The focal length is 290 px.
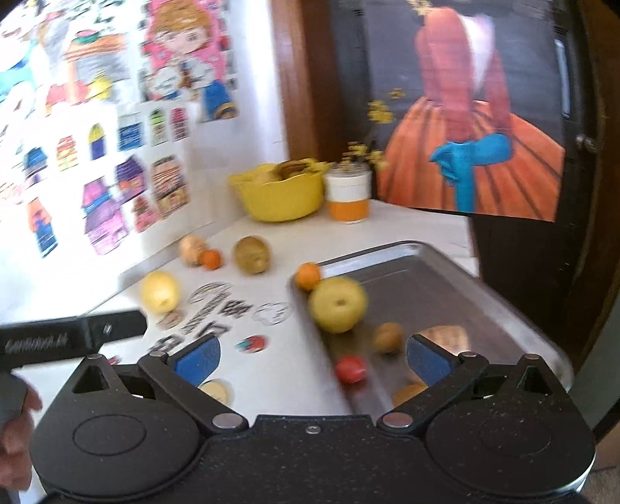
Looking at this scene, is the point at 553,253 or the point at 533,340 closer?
the point at 533,340

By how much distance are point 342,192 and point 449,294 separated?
28.7 centimetres

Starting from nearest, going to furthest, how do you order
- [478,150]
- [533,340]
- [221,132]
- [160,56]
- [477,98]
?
[533,340]
[160,56]
[221,132]
[477,98]
[478,150]

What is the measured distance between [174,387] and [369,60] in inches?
34.76

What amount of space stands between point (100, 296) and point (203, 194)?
0.279 metres

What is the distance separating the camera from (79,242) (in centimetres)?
31.0

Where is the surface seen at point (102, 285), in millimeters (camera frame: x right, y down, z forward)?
(-316, 26, 348)

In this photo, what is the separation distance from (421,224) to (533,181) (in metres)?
0.504

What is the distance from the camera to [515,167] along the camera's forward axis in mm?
658

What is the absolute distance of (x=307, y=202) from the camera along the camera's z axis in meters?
0.558

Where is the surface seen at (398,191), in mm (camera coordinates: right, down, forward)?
(261, -234, 838)

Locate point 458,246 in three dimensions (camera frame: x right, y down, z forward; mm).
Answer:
(235, -35, 429)

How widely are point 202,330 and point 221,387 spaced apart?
3.68 inches

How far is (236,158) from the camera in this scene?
61.1cm

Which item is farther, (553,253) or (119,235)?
(553,253)

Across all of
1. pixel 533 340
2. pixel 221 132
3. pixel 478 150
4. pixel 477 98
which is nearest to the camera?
pixel 533 340

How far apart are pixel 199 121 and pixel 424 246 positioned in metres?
0.468

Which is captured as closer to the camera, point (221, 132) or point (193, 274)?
point (193, 274)

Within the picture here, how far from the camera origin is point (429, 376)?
10.0cm

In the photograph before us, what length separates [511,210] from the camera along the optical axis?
0.725 metres

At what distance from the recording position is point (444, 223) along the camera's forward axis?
0.514 metres

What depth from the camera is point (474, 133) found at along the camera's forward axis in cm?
66.3

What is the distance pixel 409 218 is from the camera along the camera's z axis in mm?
549
